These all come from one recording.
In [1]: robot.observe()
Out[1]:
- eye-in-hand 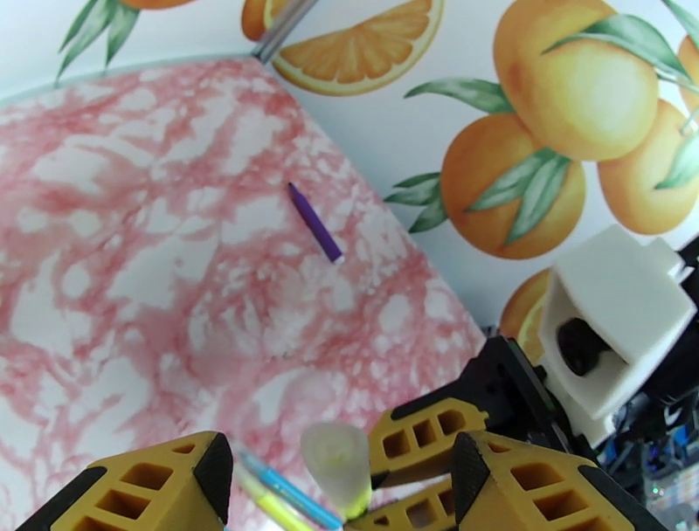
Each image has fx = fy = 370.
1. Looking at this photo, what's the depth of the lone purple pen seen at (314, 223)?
About 0.455 m.
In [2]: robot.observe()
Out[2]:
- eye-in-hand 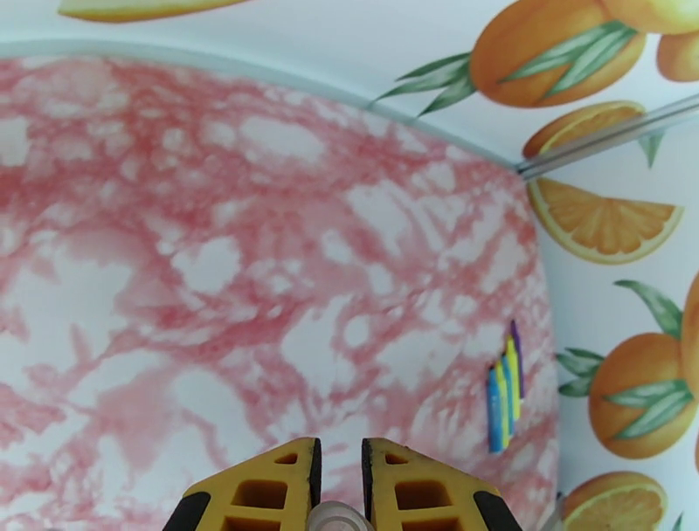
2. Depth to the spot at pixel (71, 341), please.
It's roughly 0.174 m from the lens.
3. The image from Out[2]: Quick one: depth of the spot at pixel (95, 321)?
About 0.187 m from the camera.
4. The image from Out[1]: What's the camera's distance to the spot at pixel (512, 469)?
0.066 m or so.
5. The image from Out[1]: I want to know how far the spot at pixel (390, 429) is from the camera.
The spot at pixel (390, 429) sits about 0.135 m away.
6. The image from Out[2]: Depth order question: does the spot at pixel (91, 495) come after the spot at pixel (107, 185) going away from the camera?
no
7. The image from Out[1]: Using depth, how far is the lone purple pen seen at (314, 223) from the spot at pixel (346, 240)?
0.062 m
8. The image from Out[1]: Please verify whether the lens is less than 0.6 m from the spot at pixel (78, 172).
yes
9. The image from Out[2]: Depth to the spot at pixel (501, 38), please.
I'd say 0.314 m.
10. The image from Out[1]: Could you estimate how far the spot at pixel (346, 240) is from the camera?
0.500 m.
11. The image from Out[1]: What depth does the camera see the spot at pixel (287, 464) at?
It's roughly 0.293 m from the lens.
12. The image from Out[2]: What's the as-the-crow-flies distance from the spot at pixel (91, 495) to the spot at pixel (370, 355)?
About 0.254 m, straight-line.
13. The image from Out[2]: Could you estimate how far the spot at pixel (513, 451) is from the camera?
Roughly 0.447 m from the viewpoint.
